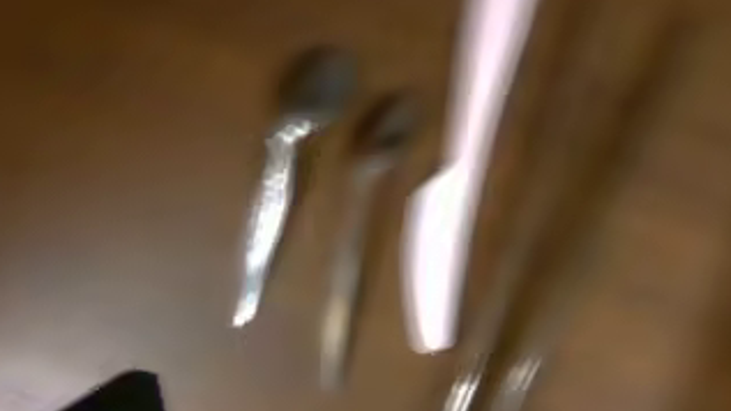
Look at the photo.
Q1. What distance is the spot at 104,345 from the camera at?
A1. About 14.6 in.

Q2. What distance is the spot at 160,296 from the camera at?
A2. About 14.2 in.

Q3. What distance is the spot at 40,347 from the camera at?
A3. About 14.9 in.

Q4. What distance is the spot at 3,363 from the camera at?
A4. About 15.1 in.

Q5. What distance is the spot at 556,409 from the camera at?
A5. About 12.8 in.

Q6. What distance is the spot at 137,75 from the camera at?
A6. About 13.6 in.

